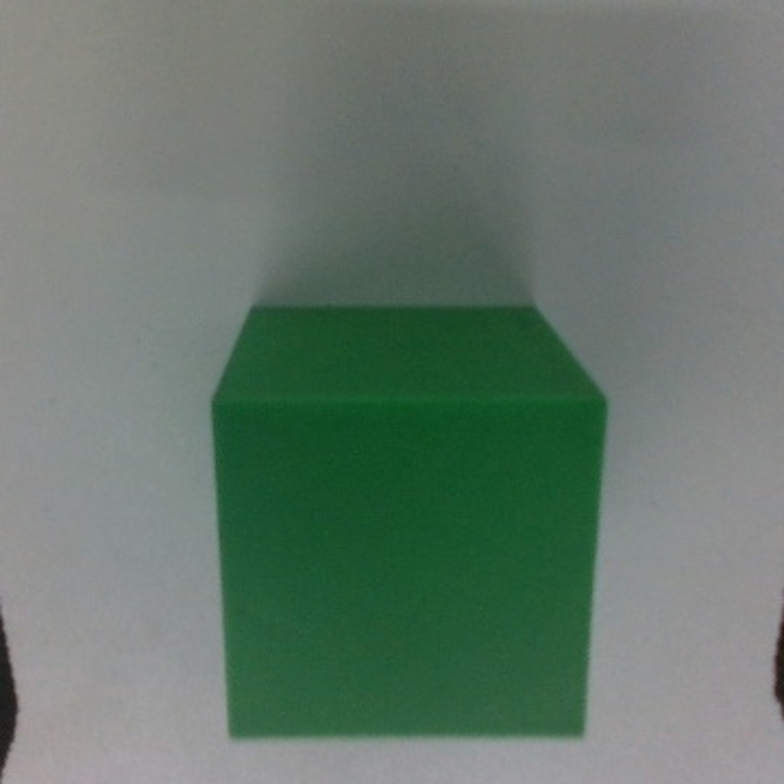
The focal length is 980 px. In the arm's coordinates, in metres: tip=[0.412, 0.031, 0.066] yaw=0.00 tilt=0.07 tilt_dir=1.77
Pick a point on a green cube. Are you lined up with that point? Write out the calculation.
Green cube: pixel (410, 523)
Going straight down, the gripper lands at: (386, 572)
Gap right in the picture: about 0.003 m
Gap up in the picture: about 0.007 m
Picture right, in the arm's axes = (cos(yaw), sin(yaw)) = (cos(0.00), sin(0.00)) = (1.000, 0.000)
Picture up, in the arm's axes = (-sin(yaw), cos(yaw)) = (0.000, 1.000)
Move = gap right * picture right + gap up * picture up = 0.003 * (1.000, 0.000) + 0.007 * (0.000, 1.000) = (0.003, 0.007) m
Target = tip + move = (0.412, 0.031) + (0.003, 0.007) = (0.415, 0.038) m
Distance to move = sqrt(0.003^2 + 0.007^2) = 0.008 m
Lined up (within 0.02 m)? 0.008 < 0.02, so yes
